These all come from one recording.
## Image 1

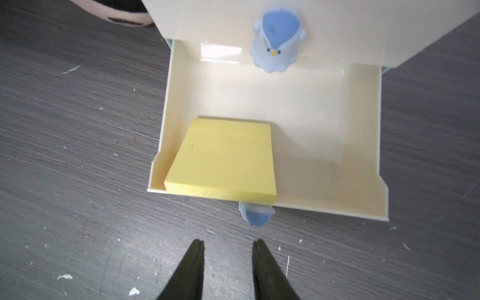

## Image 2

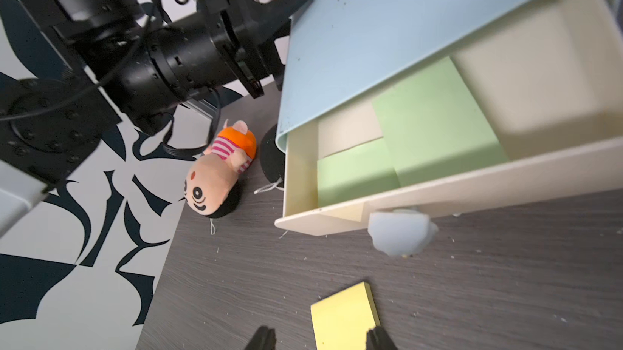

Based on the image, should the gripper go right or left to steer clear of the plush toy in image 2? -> Right.
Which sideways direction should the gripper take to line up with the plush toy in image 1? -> Left.
